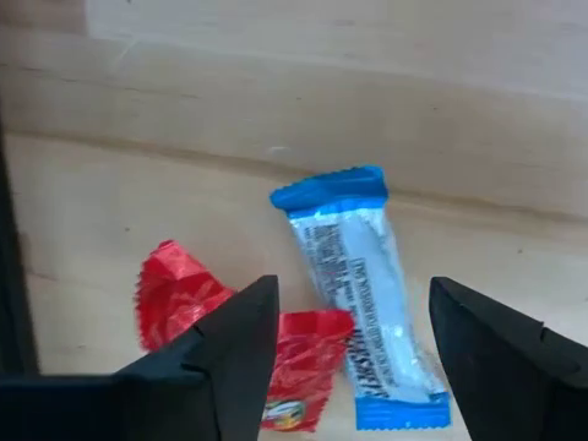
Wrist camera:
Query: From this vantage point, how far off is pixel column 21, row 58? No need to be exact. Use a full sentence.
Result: Pixel column 21, row 58 is at a depth of 13 cm.
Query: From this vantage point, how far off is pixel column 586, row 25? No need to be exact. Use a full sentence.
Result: Pixel column 586, row 25 is at a depth of 10 cm.
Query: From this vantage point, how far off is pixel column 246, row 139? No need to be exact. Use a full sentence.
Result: Pixel column 246, row 139 is at a depth of 12 cm.
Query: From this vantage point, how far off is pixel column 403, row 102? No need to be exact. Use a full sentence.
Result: Pixel column 403, row 102 is at a depth of 11 cm.
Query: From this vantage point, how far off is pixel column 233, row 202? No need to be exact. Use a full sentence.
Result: Pixel column 233, row 202 is at a depth of 13 cm.
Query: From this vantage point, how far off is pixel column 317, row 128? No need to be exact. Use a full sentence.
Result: Pixel column 317, row 128 is at a depth of 12 cm.
